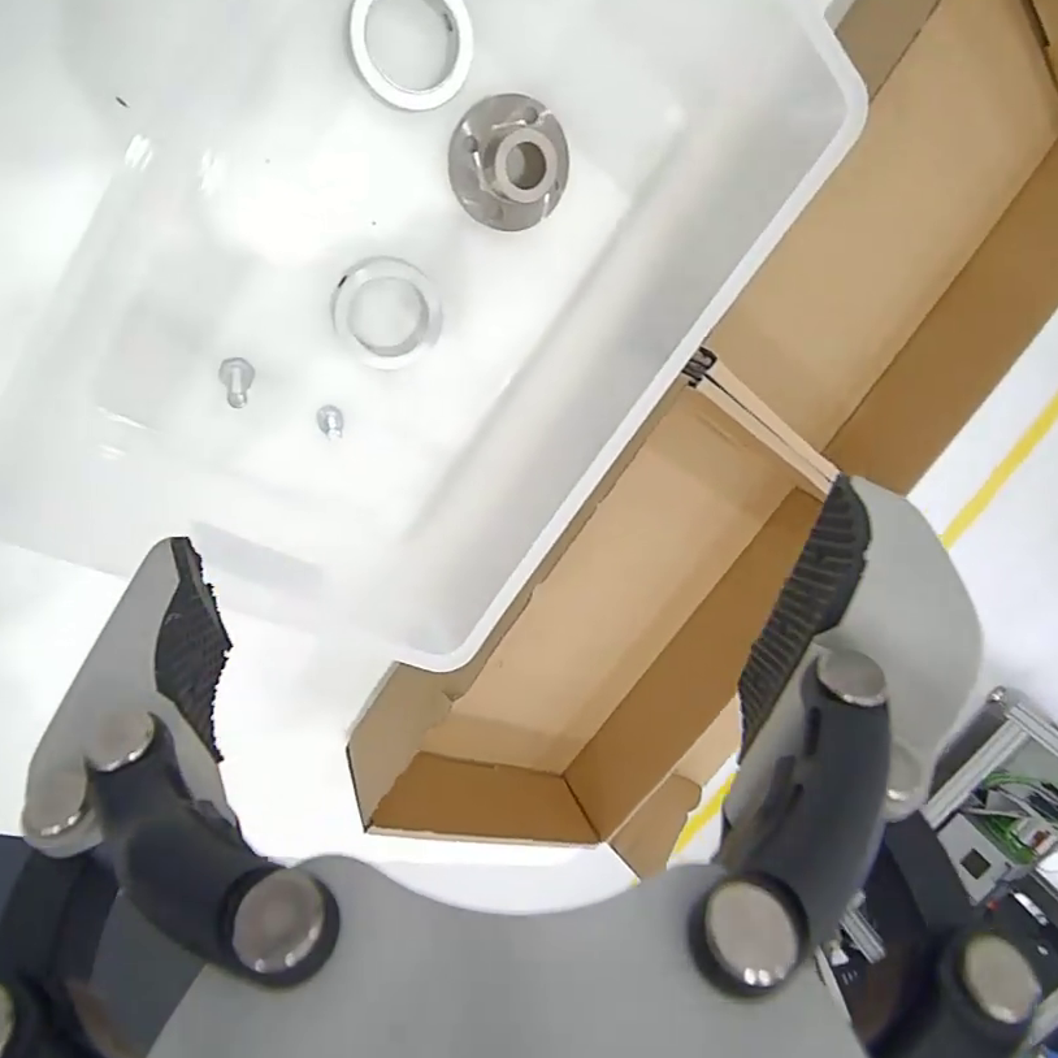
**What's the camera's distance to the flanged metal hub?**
about 0.264m

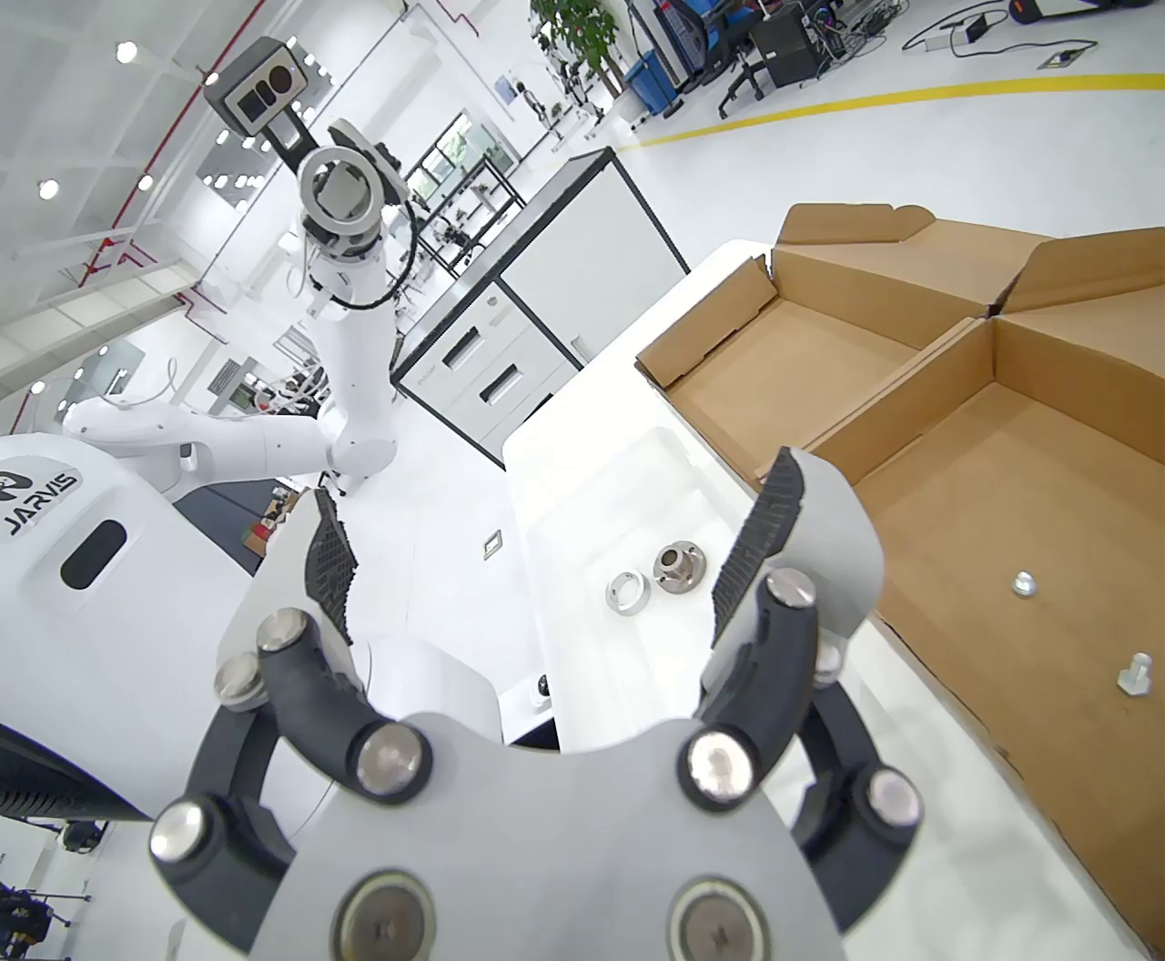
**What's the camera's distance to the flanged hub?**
about 0.422m

